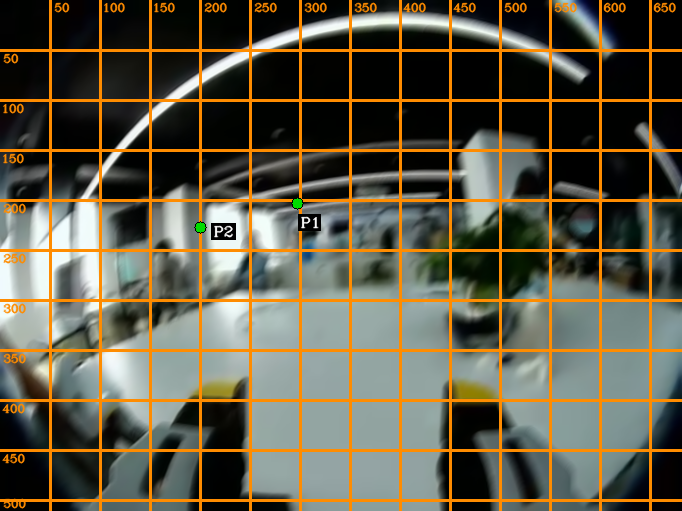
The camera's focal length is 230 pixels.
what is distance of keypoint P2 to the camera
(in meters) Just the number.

3.60

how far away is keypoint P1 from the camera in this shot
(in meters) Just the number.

4.50

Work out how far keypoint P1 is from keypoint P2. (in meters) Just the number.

2.06

